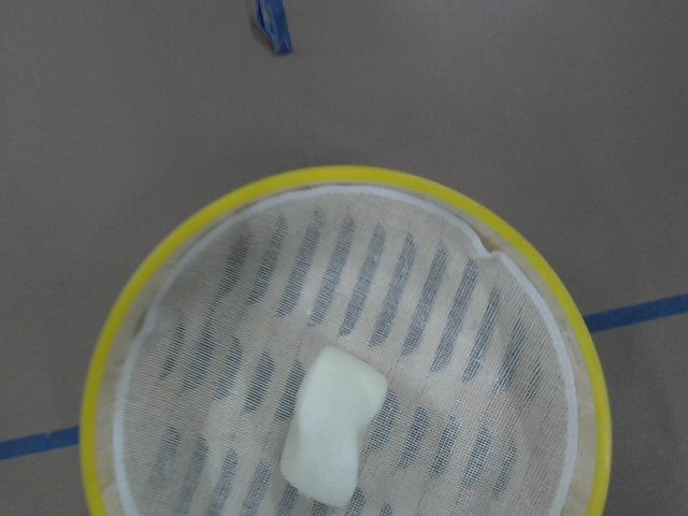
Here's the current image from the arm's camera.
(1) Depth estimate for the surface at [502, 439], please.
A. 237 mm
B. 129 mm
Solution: A.
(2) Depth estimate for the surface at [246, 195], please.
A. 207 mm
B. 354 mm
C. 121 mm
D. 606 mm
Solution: A.
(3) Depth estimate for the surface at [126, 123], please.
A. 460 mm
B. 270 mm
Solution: B.
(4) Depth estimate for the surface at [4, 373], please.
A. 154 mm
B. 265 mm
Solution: B.
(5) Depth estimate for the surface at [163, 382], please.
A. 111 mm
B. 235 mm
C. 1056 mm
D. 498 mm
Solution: B.
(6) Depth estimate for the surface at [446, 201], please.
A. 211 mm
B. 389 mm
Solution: A.
